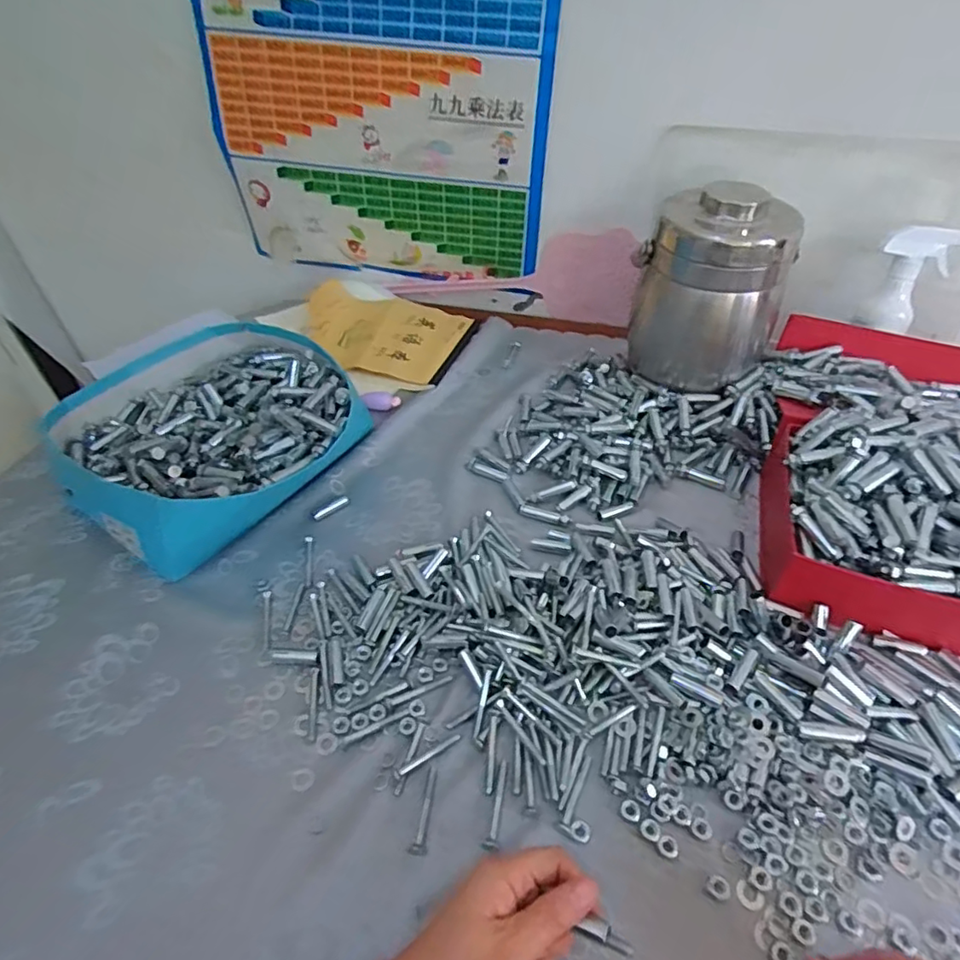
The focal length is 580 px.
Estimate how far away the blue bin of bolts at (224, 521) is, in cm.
63.0
